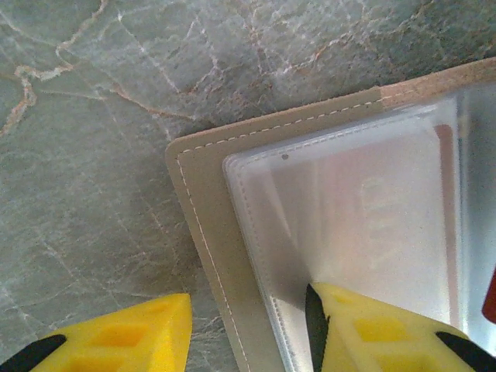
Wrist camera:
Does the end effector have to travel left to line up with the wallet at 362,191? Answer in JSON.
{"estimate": false}
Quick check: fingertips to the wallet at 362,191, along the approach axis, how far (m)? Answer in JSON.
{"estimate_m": 0.012}
